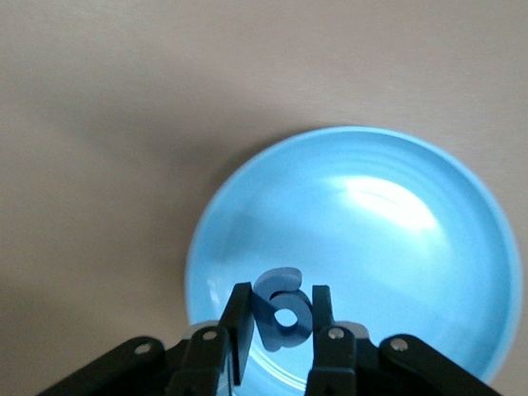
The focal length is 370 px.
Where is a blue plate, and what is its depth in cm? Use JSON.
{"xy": [381, 219], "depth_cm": 23.4}
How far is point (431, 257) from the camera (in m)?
0.236
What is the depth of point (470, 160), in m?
0.234
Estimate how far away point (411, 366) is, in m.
0.099
